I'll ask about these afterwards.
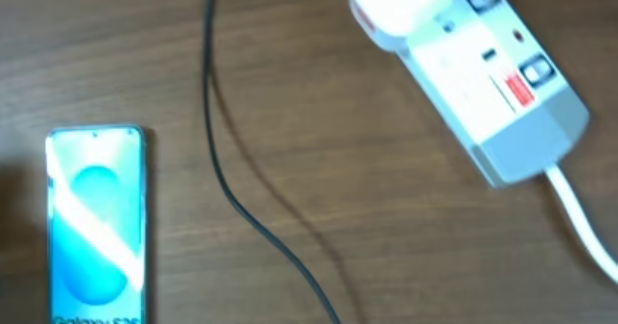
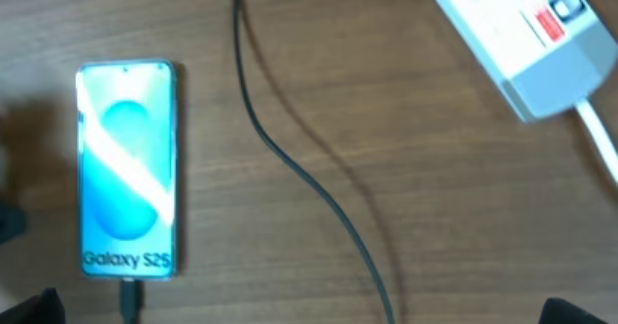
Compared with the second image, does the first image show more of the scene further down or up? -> Up.
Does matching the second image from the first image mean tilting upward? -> No.
